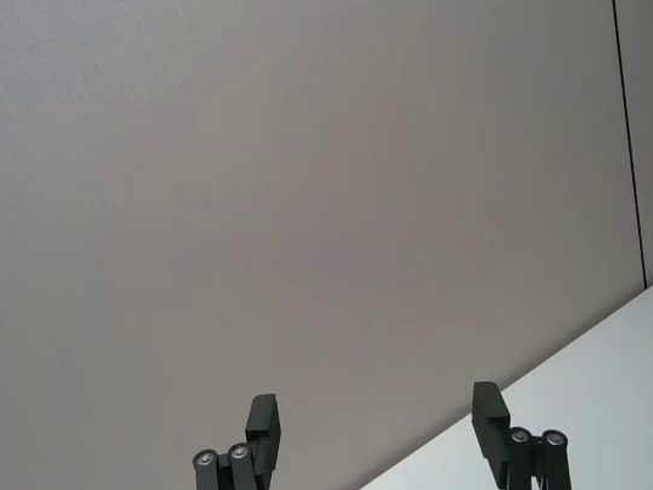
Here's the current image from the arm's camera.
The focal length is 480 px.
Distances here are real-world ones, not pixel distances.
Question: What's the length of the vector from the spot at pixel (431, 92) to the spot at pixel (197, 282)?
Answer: Roughly 23.7 cm

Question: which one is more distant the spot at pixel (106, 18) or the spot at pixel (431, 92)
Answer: The spot at pixel (431, 92)

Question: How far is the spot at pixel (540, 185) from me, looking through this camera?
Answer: Roughly 45.7 cm

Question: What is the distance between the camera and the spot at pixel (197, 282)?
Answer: Roughly 32.8 cm

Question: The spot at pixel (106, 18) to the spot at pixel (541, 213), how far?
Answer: Roughly 39.8 cm

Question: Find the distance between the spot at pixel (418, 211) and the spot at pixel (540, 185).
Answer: Roughly 14.6 cm

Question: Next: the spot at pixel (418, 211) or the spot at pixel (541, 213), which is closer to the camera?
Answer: The spot at pixel (418, 211)

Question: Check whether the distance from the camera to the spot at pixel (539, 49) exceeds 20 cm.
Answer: Yes

